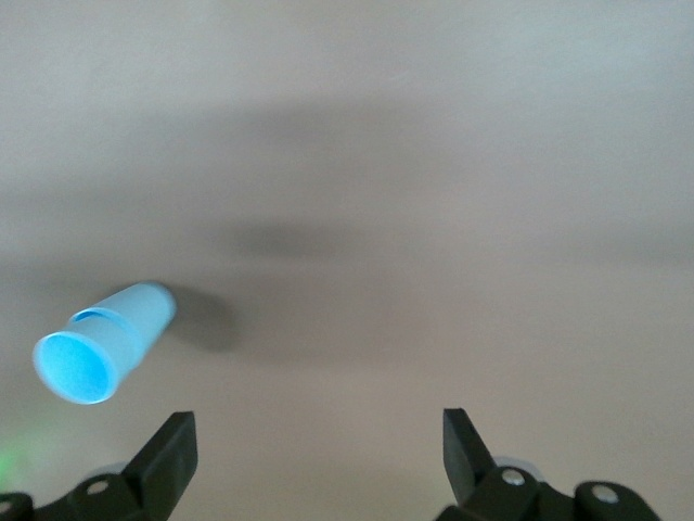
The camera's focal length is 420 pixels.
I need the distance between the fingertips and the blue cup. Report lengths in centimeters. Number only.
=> 32.3
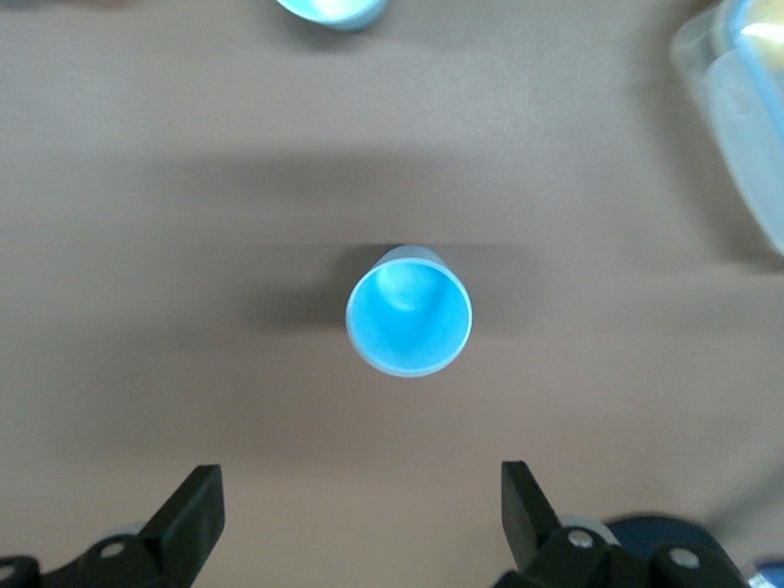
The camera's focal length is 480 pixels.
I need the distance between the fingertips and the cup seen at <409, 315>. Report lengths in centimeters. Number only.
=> 20.9
